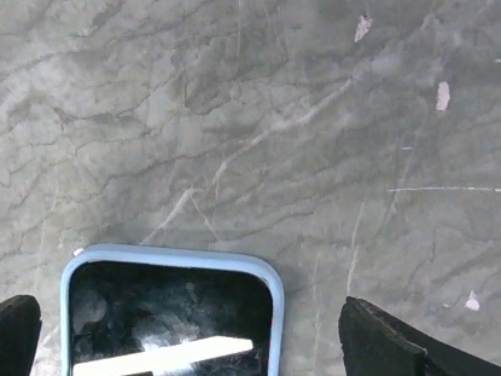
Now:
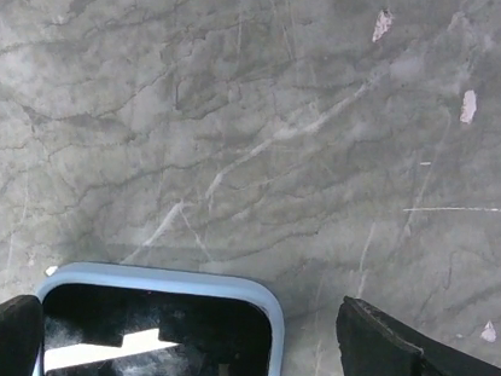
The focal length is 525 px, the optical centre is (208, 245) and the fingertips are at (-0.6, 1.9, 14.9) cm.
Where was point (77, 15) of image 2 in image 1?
[99, 28]
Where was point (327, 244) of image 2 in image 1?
[322, 223]
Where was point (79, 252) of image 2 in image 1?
[102, 234]
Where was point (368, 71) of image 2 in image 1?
[352, 68]
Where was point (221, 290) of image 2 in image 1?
[227, 264]
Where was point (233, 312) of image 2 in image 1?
[238, 283]
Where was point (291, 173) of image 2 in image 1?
[287, 160]
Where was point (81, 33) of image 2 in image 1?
[103, 43]
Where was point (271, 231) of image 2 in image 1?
[271, 212]
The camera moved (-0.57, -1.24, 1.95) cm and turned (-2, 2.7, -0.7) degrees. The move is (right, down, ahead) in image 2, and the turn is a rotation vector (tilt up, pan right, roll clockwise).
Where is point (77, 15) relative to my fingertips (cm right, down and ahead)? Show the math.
In image 1: (99, 28)
Lens distortion: small
Without the rotation = (99, 28) rotated by (2, -2.7, 0.7) degrees = (74, 2)
Disparity in y = 2 - 15 = -13 px
Pixels from centre = 2 - 245 = -243 px
Depth = (focal length * move down - pixels from centre * move ahead) / disparity = (525 * (-1.24) - (-243) * 1.95) / (-13) = (-651 - (-473.85)) / (-13) = -177.15 / (-13) = 13.6 cm
Right of the camera = (x - centre x) * depth / focal length = (77 - 208) * 13.6 / 525 = -3.4 cm
Down from the camera = (y - centre y) * depth / focal length = (15 - 245) * 13.6 / 525 = -6.0 cm
Offset = (right, down, depth) - fingertips = (-3.4, -6.0, 13.6) - (-0.6, 1.9, 14.9) = (-2.8, -7.9, -1.3) cm
If I closed now, would that point be between the fingertips? no
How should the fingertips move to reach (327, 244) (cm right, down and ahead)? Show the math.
In image 1: (322, 223)
Lens distortion: small
Without the rotation = (322, 223) rotated by (2, -2.7, 0.7) degrees = (297, 206)
Disparity in y = 206 - 244 = -38 px
Pixels from centre = 206 - 245 = -39 px
Depth = (focal length * move down - pixels from centre * move ahead) / disparity = (525 * (-1.24) - (-39) * 1.95) / (-38) = (-651 - (-76.05)) / (-38) = -574.95 / (-38) = 15.1 cm
Right of the camera = (x - centre x) * depth / focal length = (327 - 208) * 15.1 / 525 = 3.4 cm
Down from the camera = (y - centre y) * depth / focal length = (244 - 245) * 15.1 / 525 = 0.0 cm
Offset = (right, down, depth) - fingertips = (3.4, 0.0, 15.1) - (-0.6, 1.9, 14.9) = (4.0, -1.9, 0.2) cm
If I closed now, would that point be between the fingertips? no
